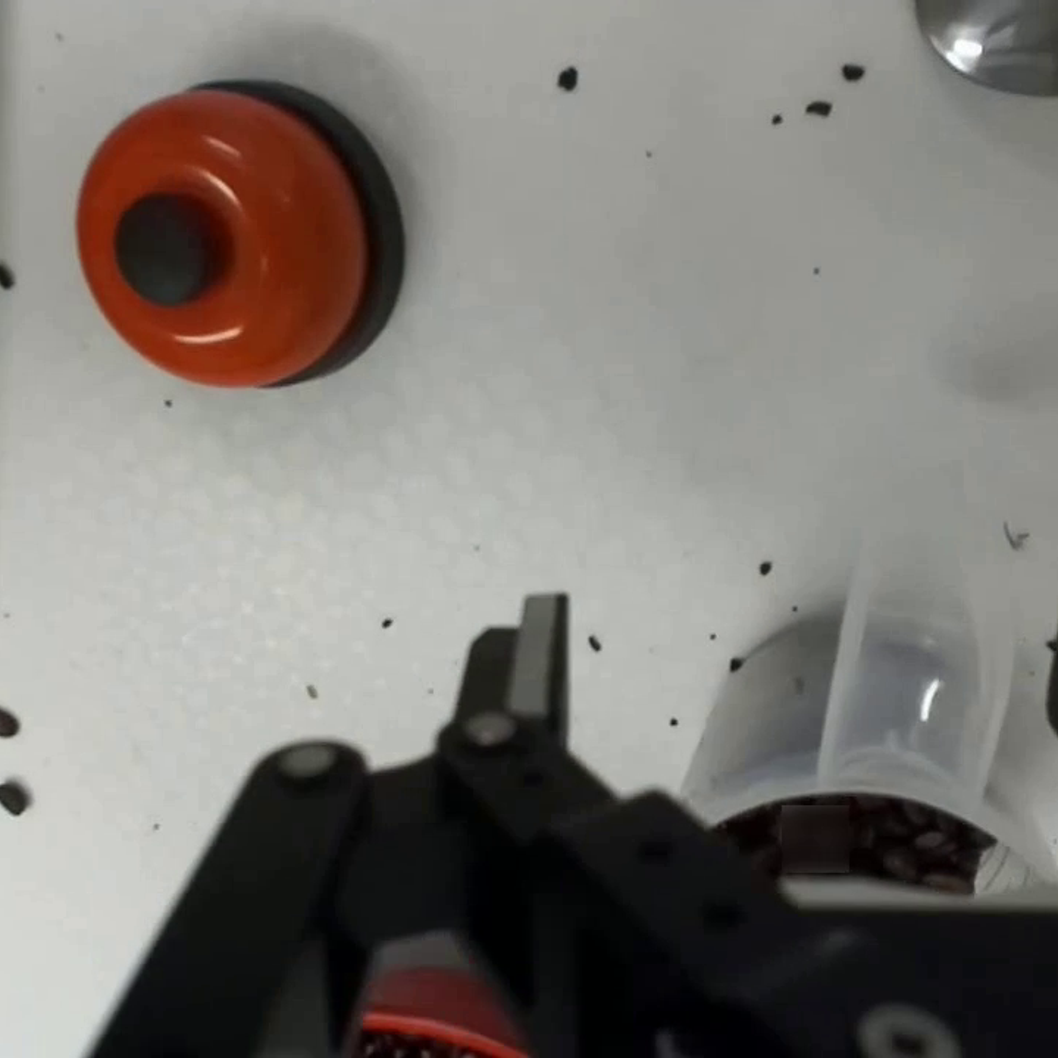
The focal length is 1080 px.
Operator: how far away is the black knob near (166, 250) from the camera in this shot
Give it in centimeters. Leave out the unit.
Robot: 22.3
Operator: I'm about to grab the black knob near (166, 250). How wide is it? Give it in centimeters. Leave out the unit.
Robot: 2.2
